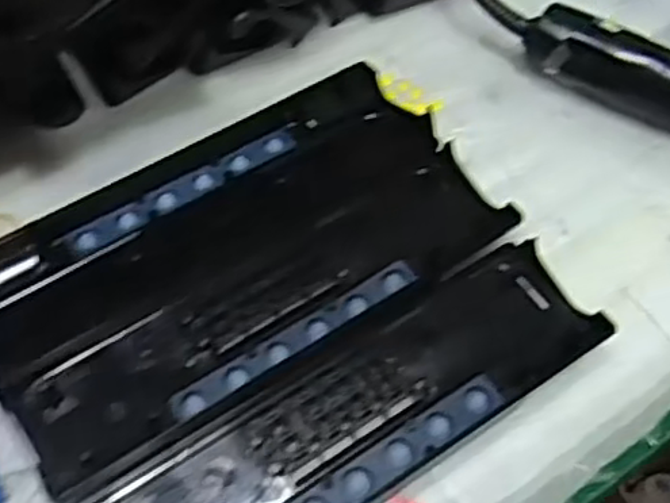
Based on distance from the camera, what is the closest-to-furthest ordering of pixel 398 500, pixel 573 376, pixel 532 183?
pixel 398 500 < pixel 573 376 < pixel 532 183

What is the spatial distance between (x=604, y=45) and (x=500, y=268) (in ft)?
0.485

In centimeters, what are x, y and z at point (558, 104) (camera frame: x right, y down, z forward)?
(12.5, -8.2, 47.3)

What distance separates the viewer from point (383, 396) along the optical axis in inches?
14.28

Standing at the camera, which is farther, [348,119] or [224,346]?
[348,119]

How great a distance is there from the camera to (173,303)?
0.391 meters

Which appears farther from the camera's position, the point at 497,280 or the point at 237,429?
the point at 497,280

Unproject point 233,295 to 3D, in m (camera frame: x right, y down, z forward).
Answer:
(-0.048, 0.021, 0.393)

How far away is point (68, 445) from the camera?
348mm

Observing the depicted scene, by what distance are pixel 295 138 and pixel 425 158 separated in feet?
0.229

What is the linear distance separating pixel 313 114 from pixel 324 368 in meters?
0.150

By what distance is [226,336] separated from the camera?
1.249 ft

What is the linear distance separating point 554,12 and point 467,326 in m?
0.196

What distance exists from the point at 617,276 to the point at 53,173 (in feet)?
0.957

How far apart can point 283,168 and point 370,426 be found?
15.0 centimetres

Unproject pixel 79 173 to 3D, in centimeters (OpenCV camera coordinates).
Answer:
(-13.3, -4.0, 43.4)

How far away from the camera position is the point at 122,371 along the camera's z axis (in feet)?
1.223

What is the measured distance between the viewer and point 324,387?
36.3 cm

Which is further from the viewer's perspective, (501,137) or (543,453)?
(501,137)

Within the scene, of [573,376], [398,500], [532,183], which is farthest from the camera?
[532,183]

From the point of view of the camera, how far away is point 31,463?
34.2 cm

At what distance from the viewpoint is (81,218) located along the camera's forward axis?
409 millimetres

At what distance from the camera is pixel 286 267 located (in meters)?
0.404
